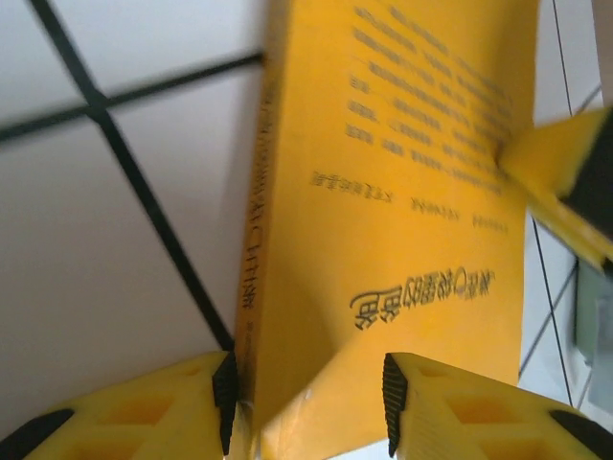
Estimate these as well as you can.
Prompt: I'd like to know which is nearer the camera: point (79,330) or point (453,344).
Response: point (79,330)

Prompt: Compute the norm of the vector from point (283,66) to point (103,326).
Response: 0.070 m

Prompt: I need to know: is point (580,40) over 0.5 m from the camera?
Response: no

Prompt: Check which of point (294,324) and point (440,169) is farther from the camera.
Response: point (440,169)

